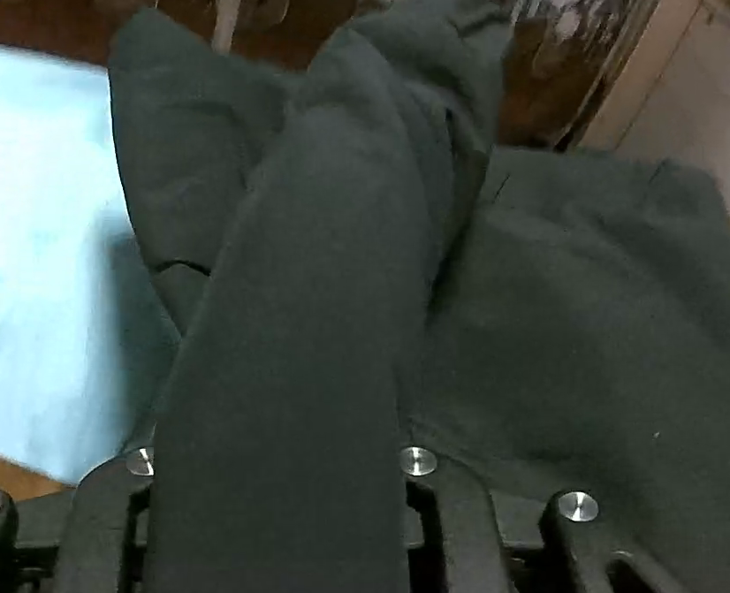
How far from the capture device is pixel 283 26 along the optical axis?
2.353 feet

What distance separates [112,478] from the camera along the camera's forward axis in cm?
7.7

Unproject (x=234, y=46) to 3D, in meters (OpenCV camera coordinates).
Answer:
(-0.188, -0.369, 0.727)

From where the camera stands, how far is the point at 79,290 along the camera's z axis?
0.212 metres

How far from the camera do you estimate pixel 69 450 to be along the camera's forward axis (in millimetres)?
188

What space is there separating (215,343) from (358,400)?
0.089 feet

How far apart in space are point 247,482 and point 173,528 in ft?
0.043

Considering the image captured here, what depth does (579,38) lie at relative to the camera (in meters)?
0.894

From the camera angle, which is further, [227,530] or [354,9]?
[354,9]

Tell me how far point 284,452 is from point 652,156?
4.191 ft

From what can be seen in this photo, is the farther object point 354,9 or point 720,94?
point 720,94

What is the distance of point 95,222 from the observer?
23.1 cm

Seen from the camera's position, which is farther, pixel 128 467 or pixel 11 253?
pixel 11 253

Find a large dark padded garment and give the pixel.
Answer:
(582, 309)

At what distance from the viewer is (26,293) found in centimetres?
20.1

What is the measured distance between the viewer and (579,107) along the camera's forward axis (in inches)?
42.92

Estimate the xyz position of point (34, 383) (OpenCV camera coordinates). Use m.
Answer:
(-0.132, 0.040, 0.190)

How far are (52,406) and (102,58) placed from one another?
68.9 centimetres
